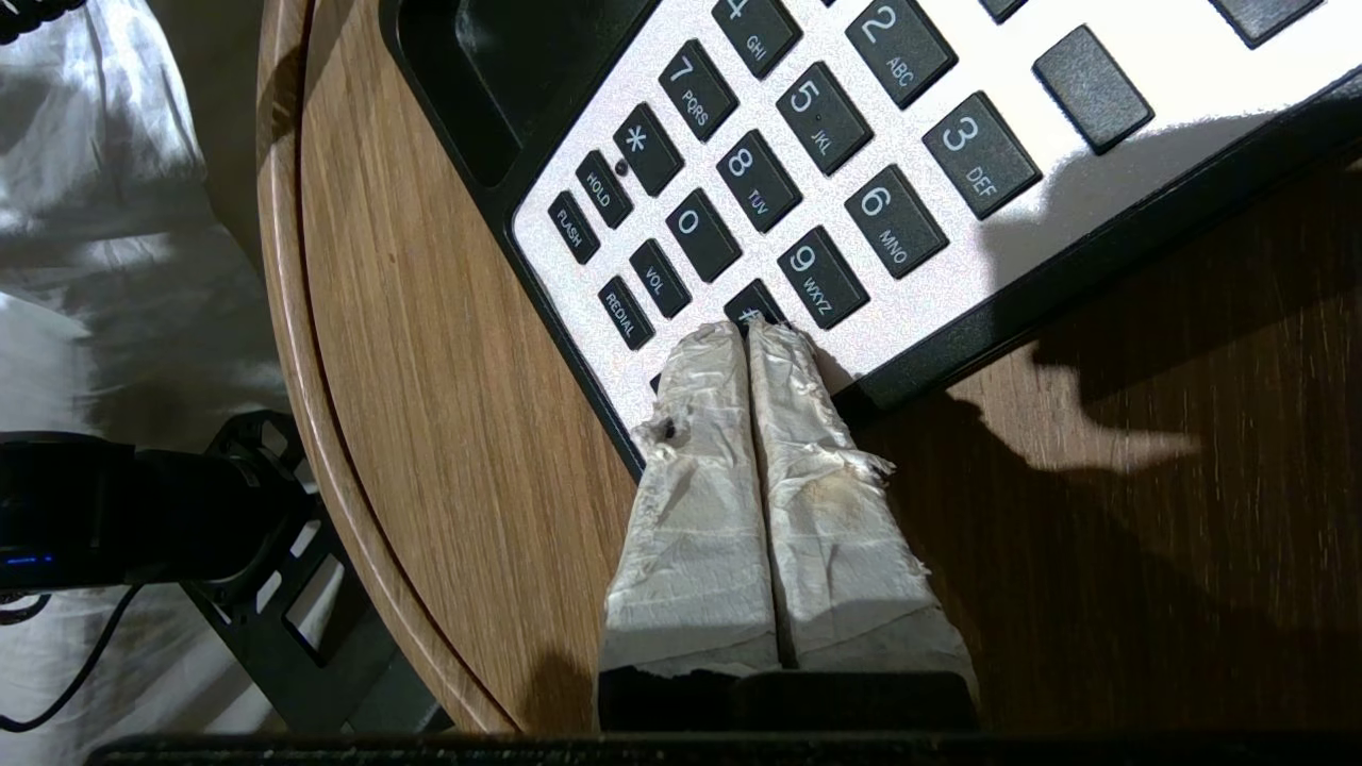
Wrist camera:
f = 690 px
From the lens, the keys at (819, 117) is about 11 cm away.
